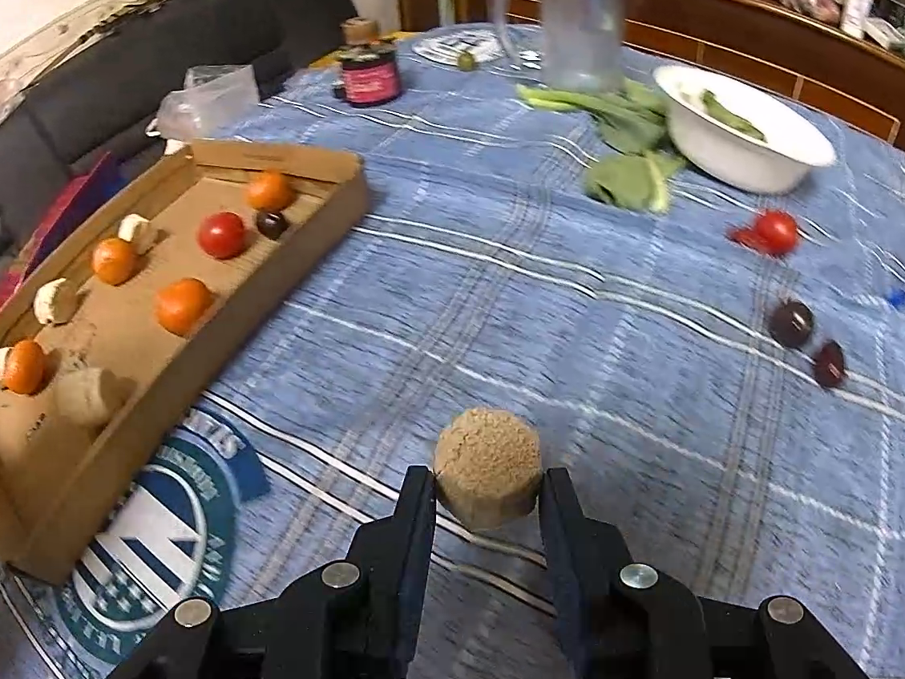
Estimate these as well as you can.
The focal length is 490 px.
<question>Should a gripper that must stay clear of the tomato at (224, 235) avoid moving right from the beige chunk at (486, 452), as seen by the camera?</question>
<answer>no</answer>
<question>Listing them right to left as the camera sees them, which should I name first, the tomato at (224, 235) or the beige chunk at (486, 452)?</question>
<answer>the beige chunk</answer>
